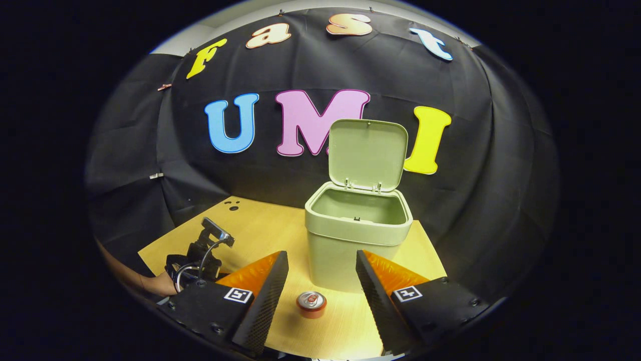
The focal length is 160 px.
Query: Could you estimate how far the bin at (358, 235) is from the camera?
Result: It's about 23.9 centimeters away.
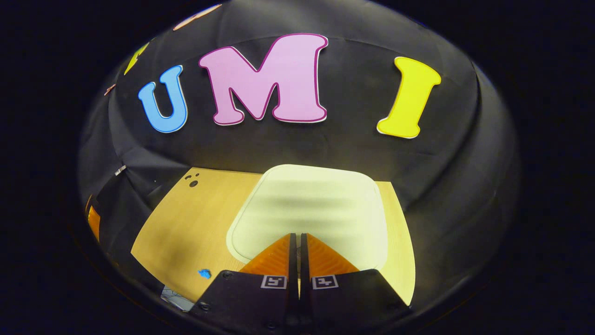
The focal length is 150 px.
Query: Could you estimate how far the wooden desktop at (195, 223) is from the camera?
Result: It's about 44.8 centimeters away.
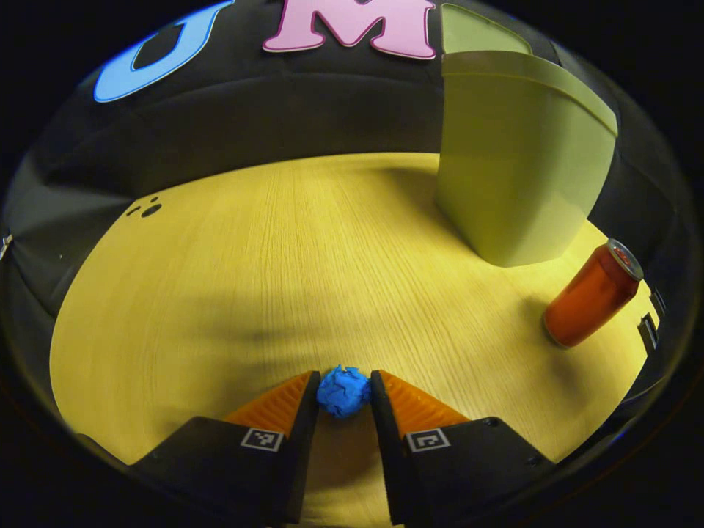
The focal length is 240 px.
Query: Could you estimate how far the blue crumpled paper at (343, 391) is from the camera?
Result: It's about 11.8 centimeters away.
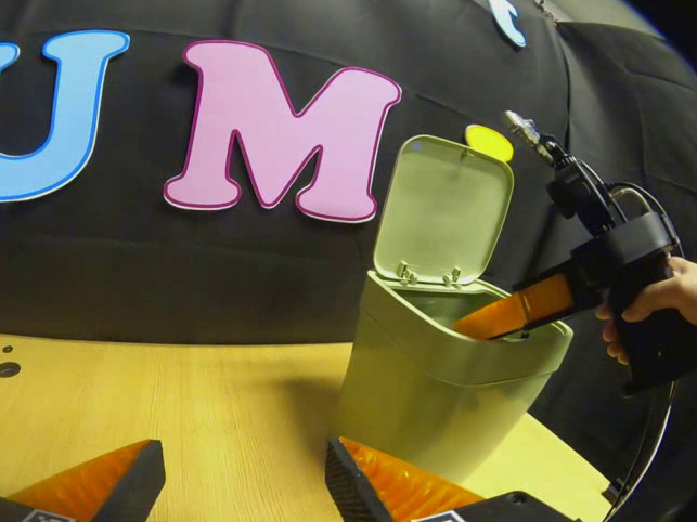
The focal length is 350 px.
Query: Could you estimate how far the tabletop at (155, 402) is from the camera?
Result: It's about 41.8 centimeters away.
